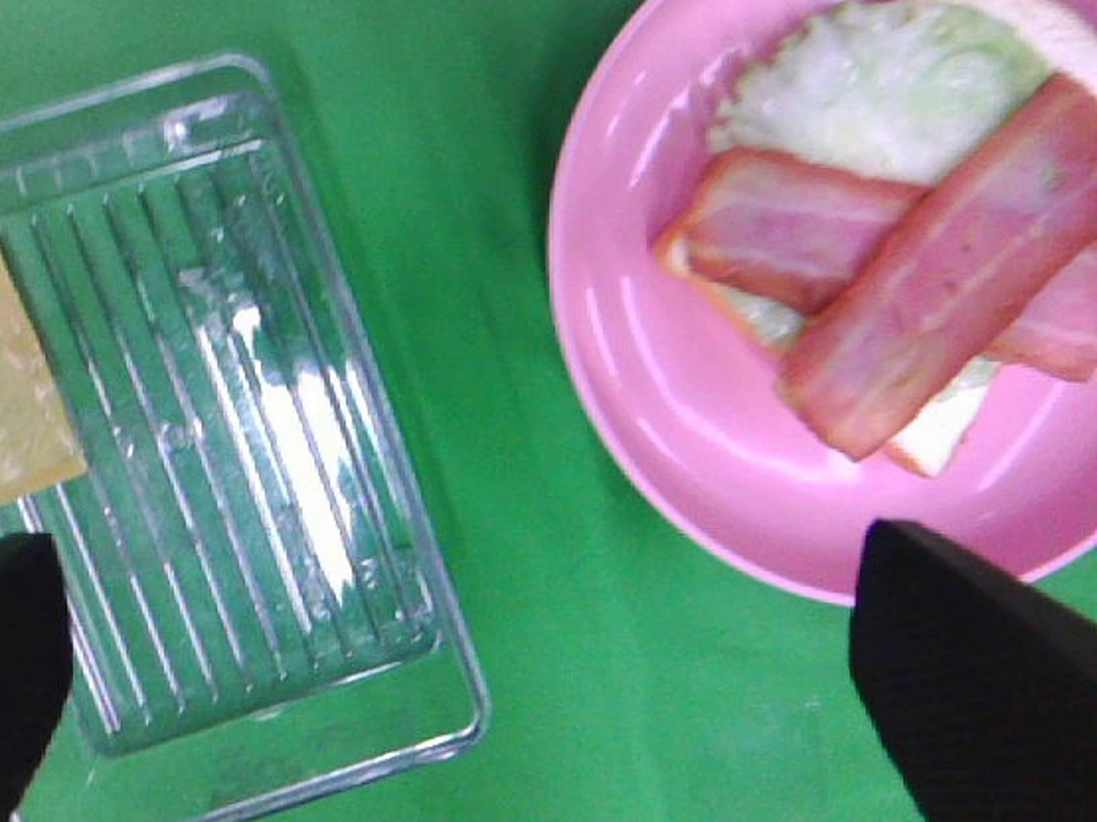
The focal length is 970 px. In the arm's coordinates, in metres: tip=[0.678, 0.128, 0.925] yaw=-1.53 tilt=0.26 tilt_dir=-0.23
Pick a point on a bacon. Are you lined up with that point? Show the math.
Bacon: at (981, 244)
Going straight down, the gripper lands at: (407, 371)
Error right in the picture ≈ 0.166 m
Error up in the picture ≈ 0.042 m
Picture right, in the arm's axes = (cos(yaw), sin(yaw)) = (cos(-1.53), sin(-1.53)) = (0.041, -0.999)
Picture up, in the arm's axes = (-sin(yaw), cos(yaw)) = (0.999, 0.041)
Move = error right · picture right + error up · picture up = 0.166 · (0.041, -0.999) + 0.042 · (0.999, 0.041) = (0.049, -0.164) m
Target = tip + move = (0.678, 0.128) + (0.049, -0.164) = (0.727, -0.036) m
Length of the move = √(0.049² + (-0.164)²) = 0.171 m
Lined up (within 0.02 m)? 0.171 ≥ 0.02, so no
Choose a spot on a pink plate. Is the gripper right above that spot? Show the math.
Pink plate: at (673, 386)
Going straight down, the gripper lands at: (407, 371)
Error right in the picture ≈ 0.084 m
Error up in the picture ≈ -0.003 m
Picture right, in the arm's axes = (cos(yaw), sin(yaw)) = (cos(-1.53), sin(-1.53)) = (0.041, -0.999)
Picture up, in the arm's axes = (-sin(yaw), cos(yaw)) = (0.999, 0.041)
Move = error right · picture right + error up · picture up = 0.084 · (0.041, -0.999) + (-0.003) · (0.999, 0.041) = (0.000, -0.084) m
Target = tip + move = (0.678, 0.128) + (0.000, -0.084) = (0.678, 0.044) m
Length of the move = √(0.000² + (-0.084)²) = 0.084 m
Lined up (within 0.02 m)? 0.084 ≥ 0.02, so no
